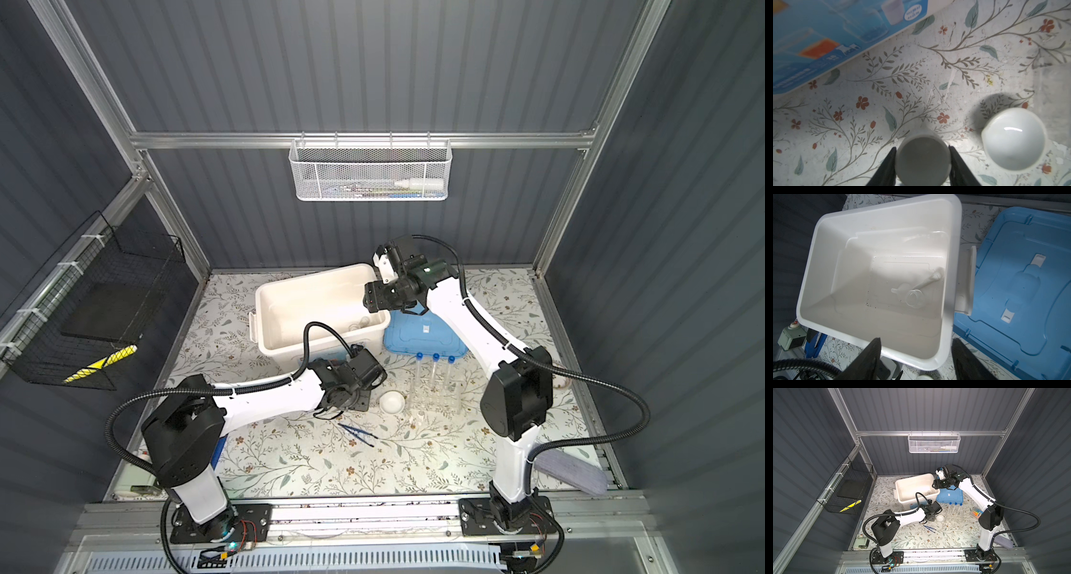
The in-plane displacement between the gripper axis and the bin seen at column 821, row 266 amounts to 9.2 in to the left and 0.3 in up.
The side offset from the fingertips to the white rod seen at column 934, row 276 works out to 2.1 in to the right.
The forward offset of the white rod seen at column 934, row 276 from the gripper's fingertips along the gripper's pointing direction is 8.4 in.
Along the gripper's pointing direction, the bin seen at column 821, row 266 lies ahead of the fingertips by 7.5 in.
